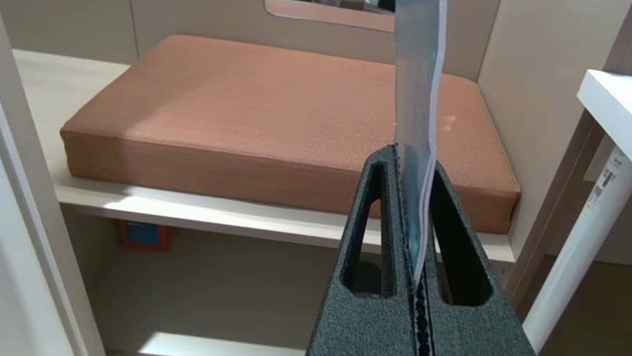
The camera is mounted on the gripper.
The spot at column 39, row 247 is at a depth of 60 cm.
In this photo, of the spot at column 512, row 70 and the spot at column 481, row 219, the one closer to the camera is the spot at column 481, row 219.
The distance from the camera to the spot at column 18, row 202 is 56 cm.
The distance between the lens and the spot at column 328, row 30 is 99 cm.
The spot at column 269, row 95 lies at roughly 80 cm from the camera.
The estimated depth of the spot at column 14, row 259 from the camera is 61 cm.
